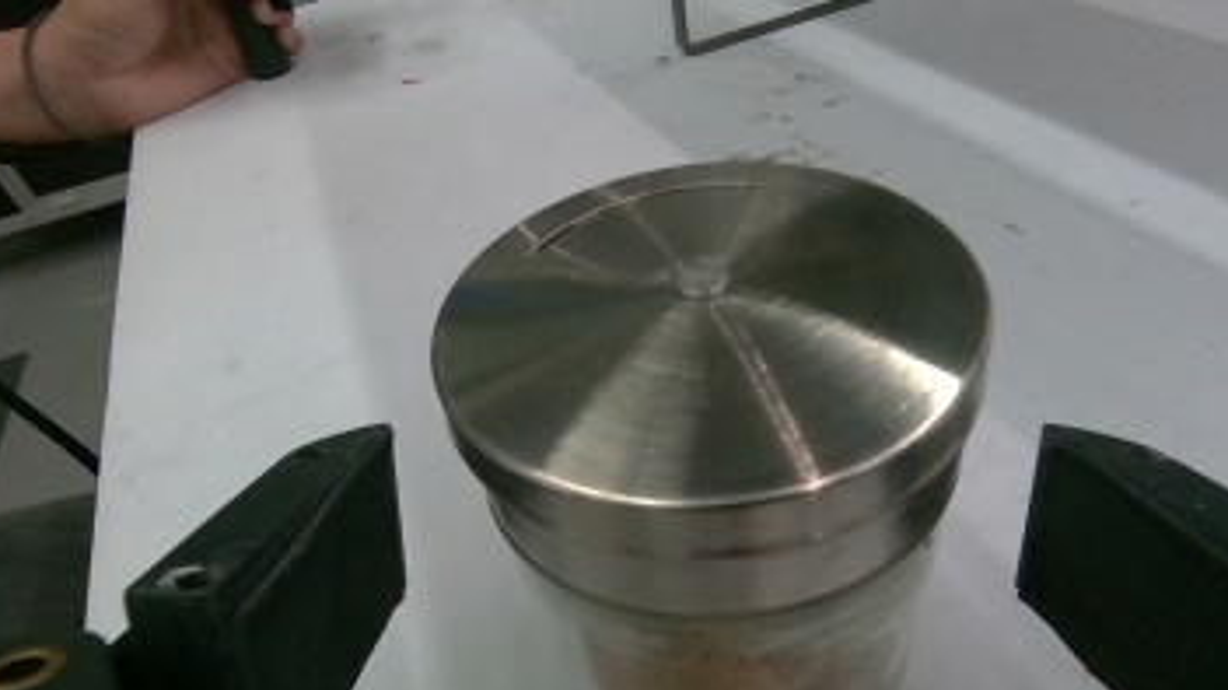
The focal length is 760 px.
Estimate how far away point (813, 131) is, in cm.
30.0
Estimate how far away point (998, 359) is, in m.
0.197
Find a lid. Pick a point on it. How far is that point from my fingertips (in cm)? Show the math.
Where the fingertips would meet: at (699, 463), depth ≈ 11.2 cm
Lid: at (715, 330), depth ≈ 6.4 cm
Forward = object depth − fingertip depth = 6.4 − 11.2 = -4.8 cm
Right of the fingertips ≈ -0.2 cm
Down from the fingertips ≈ -1.4 cm
Distance = √(forward² + right² + down²) = √((-4.8)² + (-0.2)² + (-1.4)²) = 5.0 cm
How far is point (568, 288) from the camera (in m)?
0.071
